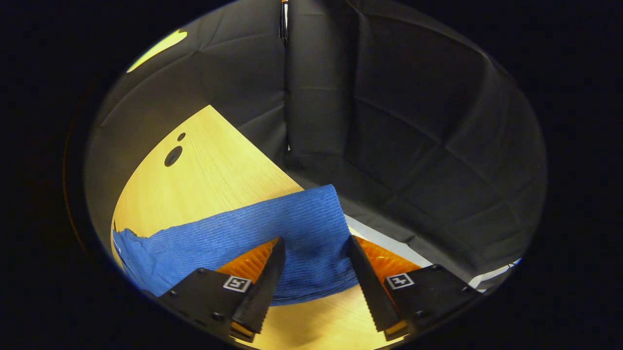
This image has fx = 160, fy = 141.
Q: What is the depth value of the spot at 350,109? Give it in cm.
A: 43.0 cm.
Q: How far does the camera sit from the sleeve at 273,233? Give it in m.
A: 0.134 m.
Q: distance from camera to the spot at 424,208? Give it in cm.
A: 41.8 cm.
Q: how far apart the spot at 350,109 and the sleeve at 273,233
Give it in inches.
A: 17.7 in.
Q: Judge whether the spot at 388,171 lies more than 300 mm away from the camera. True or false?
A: True.
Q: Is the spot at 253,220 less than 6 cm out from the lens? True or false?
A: False.
